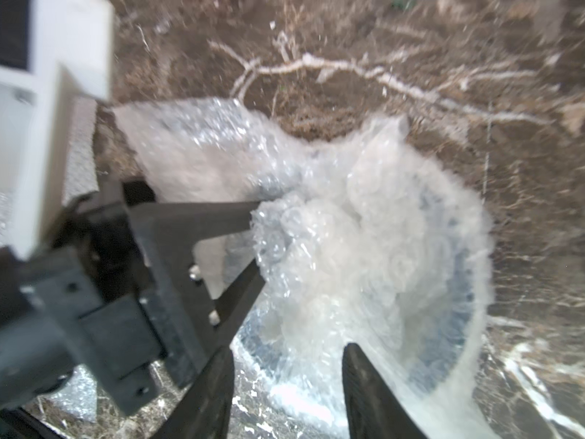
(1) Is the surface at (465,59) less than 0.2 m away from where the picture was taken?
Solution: Yes.
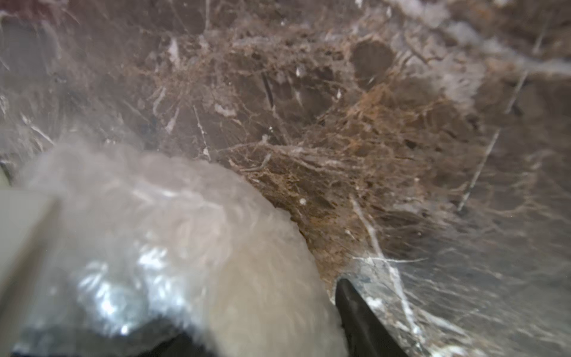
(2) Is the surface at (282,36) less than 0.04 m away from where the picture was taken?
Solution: No.
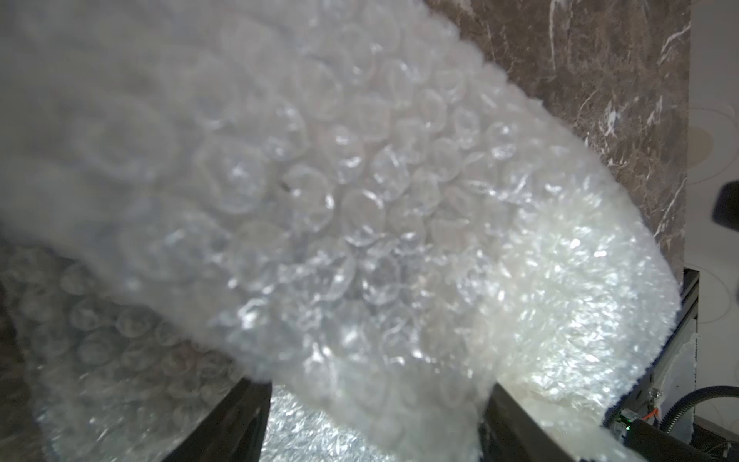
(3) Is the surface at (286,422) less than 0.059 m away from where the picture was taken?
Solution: No.
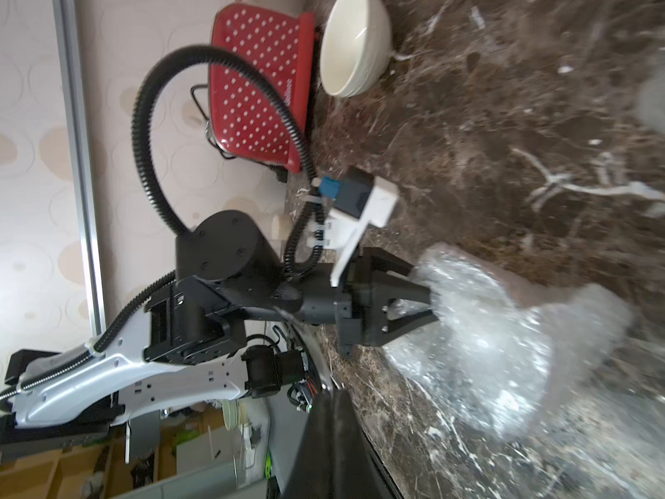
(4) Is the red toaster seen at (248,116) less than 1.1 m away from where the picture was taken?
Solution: Yes.
